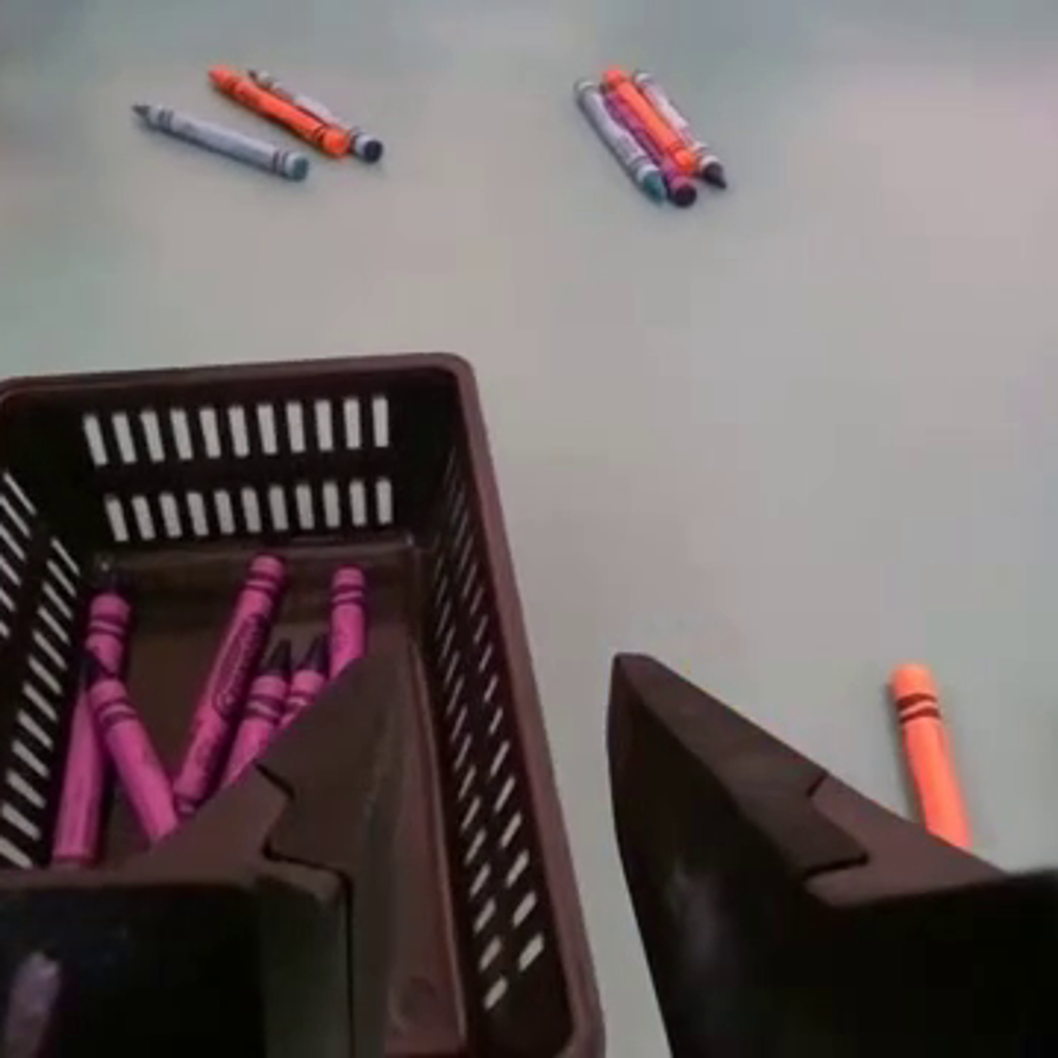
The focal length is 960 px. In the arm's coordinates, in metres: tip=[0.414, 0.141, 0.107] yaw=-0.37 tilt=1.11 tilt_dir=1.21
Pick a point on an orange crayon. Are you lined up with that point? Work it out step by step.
Orange crayon: pixel (915, 689)
Spot straight below the gripper: (498, 942)
Offset right in the image ~ 0.102 m
Offset up in the image ~ 0.065 m
Image right, in the arm's axes = (cos(yaw), sin(yaw)) = (cos(-0.37), sin(-0.37)) = (0.932, -0.362)
Image up, in the arm's axes = (-sin(yaw), cos(yaw)) = (0.362, 0.932)
Move = offset right * image right + offset up * image up = 0.102 * (0.932, -0.362) + 0.065 * (0.362, 0.932) = (0.119, 0.024) m
Target = tip + move = (0.414, 0.141) + (0.119, 0.024) = (0.533, 0.165) m
Length of the move = sqrt(0.119**2 + 0.024**2) = 0.121 m
Lined up (within 0.02 m)? 0.121 >= 0.02, so no
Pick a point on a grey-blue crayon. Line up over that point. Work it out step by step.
Grey-blue crayon: pixel (204, 133)
Spot straight below the gripper: (498, 942)
Offset right in the image ~ -0.103 m
Offset up in the image ~ 0.315 m
Image right, in the arm's axes = (cos(yaw), sin(yaw)) = (cos(-0.37), sin(-0.37)) = (0.932, -0.362)
Image up, in the arm's axes = (-sin(yaw), cos(yaw)) = (0.362, 0.932)
Move = offset right * image right + offset up * image up = -0.103 * (0.932, -0.362) + 0.315 * (0.362, 0.932) = (0.018, 0.331) m
Target = tip + move = (0.414, 0.141) + (0.018, 0.331) = (0.432, 0.472) m
Length of the move = sqrt(0.018**2 + 0.331**2) = 0.331 m
Lined up already (within 0.02 m)? 0.331 >= 0.02, so no
